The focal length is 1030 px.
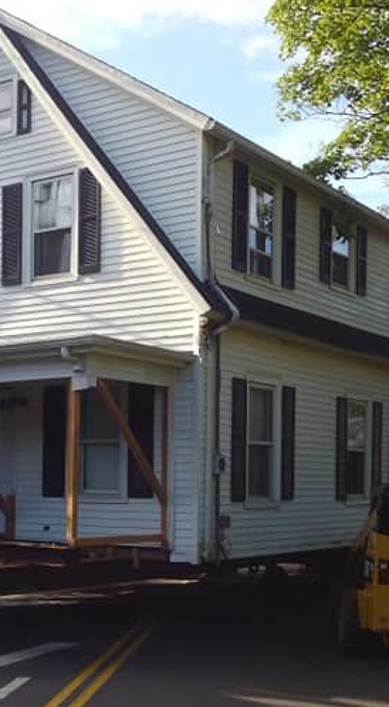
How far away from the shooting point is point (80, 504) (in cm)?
1481

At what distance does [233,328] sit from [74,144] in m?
3.75

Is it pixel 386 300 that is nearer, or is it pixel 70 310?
pixel 70 310

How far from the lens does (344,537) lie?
18.0 metres

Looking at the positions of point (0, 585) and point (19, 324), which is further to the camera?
point (19, 324)

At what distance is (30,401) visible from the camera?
16.1 m

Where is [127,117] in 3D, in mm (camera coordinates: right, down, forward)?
(-1005, -3443, 15655)

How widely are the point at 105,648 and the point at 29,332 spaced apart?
5.68m

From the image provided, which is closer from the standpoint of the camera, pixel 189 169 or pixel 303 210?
pixel 189 169

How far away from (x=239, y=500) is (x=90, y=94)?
6567mm

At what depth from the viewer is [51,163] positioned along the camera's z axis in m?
16.2

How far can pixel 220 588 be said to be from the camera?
19193mm

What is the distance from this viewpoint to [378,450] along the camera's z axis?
19.6m

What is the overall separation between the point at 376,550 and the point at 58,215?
24.7 ft

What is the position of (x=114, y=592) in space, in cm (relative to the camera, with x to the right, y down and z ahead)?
(-143, 428, 1817)

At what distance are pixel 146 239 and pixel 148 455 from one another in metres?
3.02

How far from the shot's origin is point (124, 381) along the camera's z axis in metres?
13.1

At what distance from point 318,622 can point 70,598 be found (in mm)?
4724

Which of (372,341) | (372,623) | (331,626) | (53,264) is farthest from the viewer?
(372,341)

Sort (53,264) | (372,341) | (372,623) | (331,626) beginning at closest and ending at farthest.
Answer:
(372,623)
(331,626)
(53,264)
(372,341)

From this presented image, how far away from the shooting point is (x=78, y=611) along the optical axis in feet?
52.0

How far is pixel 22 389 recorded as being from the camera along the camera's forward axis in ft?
52.9

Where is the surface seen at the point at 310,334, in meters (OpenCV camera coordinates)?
(1.78, -0.28, 16.28)
